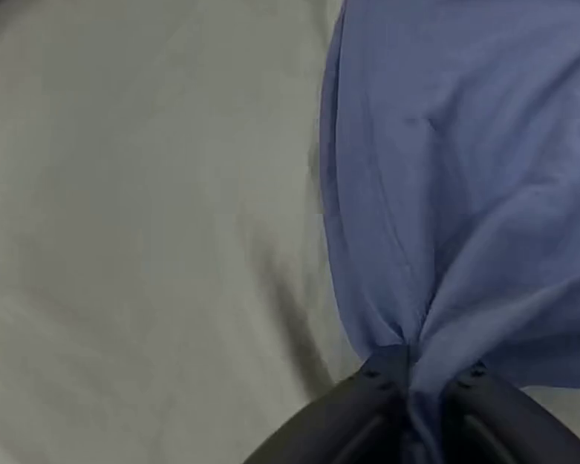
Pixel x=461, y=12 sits 31.3 centimetres from the camera.
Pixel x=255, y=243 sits 21.9 centimetres from the camera.
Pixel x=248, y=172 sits 25.1 centimetres from the camera.
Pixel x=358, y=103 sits 24.4 centimetres from the camera.
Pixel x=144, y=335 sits 19.8 centimetres from the camera.
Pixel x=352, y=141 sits 22.1 centimetres from the camera.
